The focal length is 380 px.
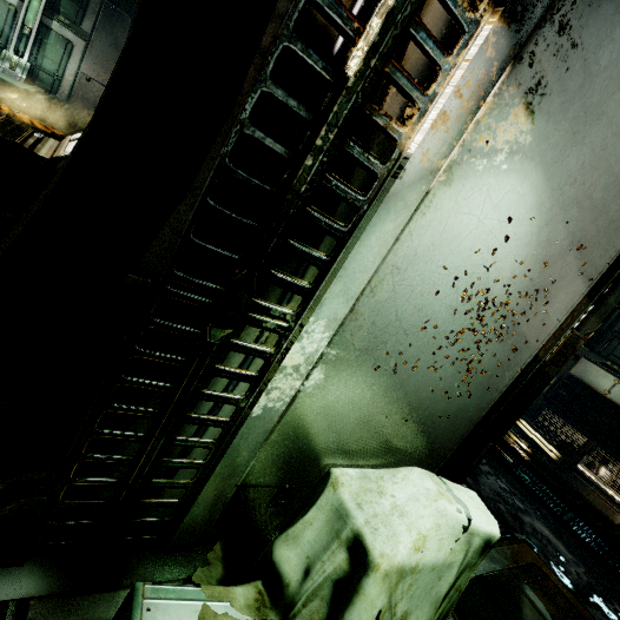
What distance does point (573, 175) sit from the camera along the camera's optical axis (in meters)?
1.78

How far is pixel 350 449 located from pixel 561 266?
5.03ft

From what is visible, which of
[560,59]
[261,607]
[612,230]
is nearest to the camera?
[560,59]

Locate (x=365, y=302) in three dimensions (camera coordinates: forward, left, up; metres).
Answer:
(1.61, -0.23, 0.03)

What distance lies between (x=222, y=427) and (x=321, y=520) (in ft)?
1.90

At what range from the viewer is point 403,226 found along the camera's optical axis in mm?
1494

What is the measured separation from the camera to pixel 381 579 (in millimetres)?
1408

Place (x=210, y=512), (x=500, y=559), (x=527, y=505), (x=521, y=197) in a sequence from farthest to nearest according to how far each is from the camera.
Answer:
1. (x=527, y=505)
2. (x=500, y=559)
3. (x=210, y=512)
4. (x=521, y=197)

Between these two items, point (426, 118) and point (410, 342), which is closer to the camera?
point (426, 118)

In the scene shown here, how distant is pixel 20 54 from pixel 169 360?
17910 millimetres

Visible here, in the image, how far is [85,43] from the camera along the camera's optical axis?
45.5ft

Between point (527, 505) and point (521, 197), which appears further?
point (527, 505)

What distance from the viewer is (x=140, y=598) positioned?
134 centimetres

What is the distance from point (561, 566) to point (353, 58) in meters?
9.17

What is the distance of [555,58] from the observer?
1407 mm

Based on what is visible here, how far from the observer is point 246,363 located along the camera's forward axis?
150 cm

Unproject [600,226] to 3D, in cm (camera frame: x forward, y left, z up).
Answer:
(209, -155, 45)

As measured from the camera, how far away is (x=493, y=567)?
4.44 metres

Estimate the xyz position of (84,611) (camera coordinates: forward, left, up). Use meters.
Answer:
(1.46, 0.89, -1.19)

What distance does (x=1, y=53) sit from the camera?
12.6 meters

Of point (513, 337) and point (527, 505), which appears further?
point (527, 505)

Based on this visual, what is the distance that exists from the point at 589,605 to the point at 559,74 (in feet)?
28.7

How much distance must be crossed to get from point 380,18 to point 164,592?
205 centimetres
